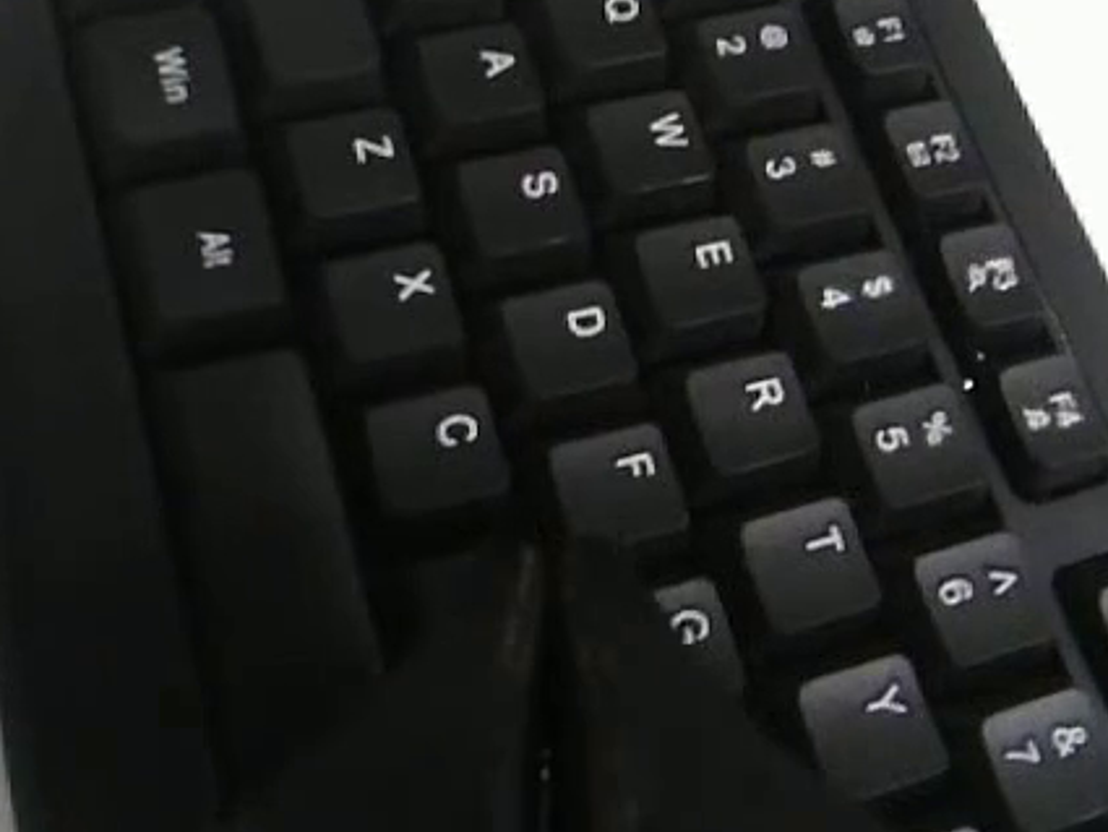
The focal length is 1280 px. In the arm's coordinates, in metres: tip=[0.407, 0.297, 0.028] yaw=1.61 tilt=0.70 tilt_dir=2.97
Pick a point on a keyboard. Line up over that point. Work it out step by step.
Keyboard: pixel (444, 173)
Going straight down, the gripper lands at: (513, 710)
Error right in the image ≈ -0.008 m
Error up in the image ≈ 0.064 m
Image right, in the arm's axes = (cos(yaw), sin(yaw)) = (cos(1.61), sin(1.61)) = (-0.039, 0.999)
Image up, in the arm's axes = (-sin(yaw), cos(yaw)) = (-0.999, -0.039)
Move = error right × image right + error up × image up = -0.008 × (-0.039, 0.999) + 0.064 × (-0.999, -0.039) = (-0.064, -0.010) m
Goal = tip + move = (0.407, 0.297) + (-0.064, -0.010) = (0.343, 0.287) m
Distance to move = √((-0.064)² + (-0.010)²) = 0.065 m
Lined up before moving (within 0.02 m)? 0.065 ≥ 0.02, so no
